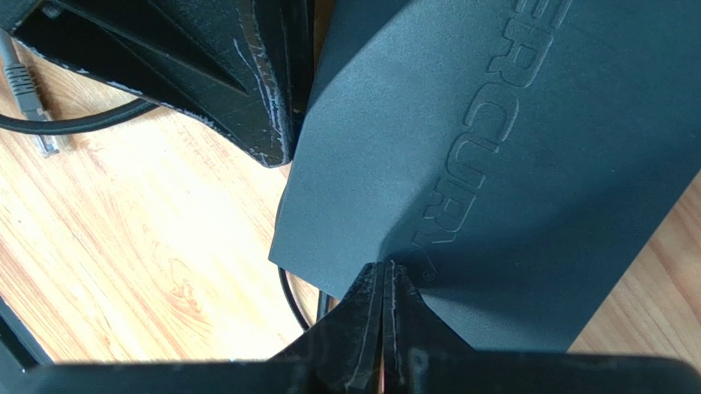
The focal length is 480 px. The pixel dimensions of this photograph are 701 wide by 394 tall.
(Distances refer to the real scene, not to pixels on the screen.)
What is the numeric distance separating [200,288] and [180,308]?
0.022 m

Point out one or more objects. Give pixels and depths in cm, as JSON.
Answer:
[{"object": "grey plug", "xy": [22, 86], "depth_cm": 24.1}]

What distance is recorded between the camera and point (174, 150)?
8.62 inches

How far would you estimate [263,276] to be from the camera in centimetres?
21.8

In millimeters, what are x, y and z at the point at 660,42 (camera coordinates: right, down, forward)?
(70, -35, 105)

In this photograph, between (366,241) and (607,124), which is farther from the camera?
(366,241)

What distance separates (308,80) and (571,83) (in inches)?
2.90

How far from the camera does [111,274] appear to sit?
27.2 cm

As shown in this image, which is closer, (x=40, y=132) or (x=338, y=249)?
(x=338, y=249)

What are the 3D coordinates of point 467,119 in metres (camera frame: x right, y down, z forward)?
(0.031, -0.020, 0.127)

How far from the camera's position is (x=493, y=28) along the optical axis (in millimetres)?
118

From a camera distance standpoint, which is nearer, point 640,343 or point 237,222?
point 640,343

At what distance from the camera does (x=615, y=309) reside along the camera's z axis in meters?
0.148

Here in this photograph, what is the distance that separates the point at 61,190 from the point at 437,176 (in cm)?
22.4

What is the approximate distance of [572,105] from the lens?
0.116 meters

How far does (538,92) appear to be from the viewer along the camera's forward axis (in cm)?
11.8

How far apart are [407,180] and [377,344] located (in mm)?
63

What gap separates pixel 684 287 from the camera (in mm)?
137
